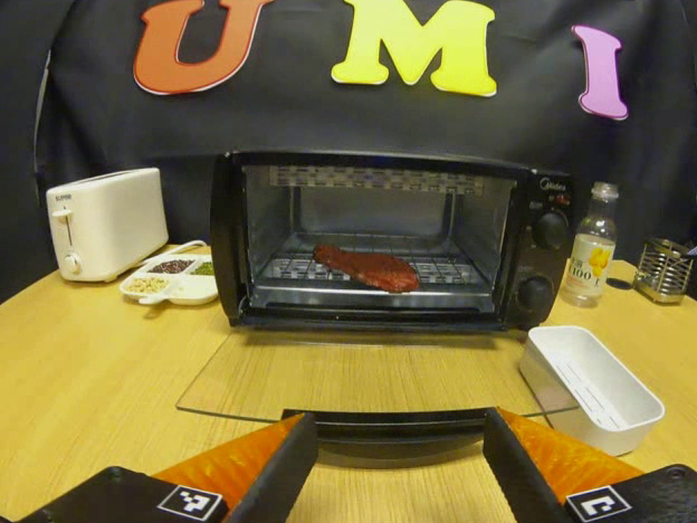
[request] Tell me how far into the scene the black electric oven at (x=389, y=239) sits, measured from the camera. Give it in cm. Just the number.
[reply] 51.2
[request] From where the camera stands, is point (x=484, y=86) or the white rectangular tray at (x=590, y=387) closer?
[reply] white rectangular tray at (x=590, y=387)
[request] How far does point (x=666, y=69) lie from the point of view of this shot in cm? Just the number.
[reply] 51.2
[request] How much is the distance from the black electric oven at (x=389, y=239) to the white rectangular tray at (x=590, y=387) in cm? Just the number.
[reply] 35.2
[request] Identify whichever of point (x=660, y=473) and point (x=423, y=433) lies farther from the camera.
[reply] point (x=423, y=433)
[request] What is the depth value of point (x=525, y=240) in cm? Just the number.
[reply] 28.6
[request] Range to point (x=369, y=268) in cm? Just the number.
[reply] 35.2
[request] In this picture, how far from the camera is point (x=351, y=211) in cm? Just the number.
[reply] 51.3
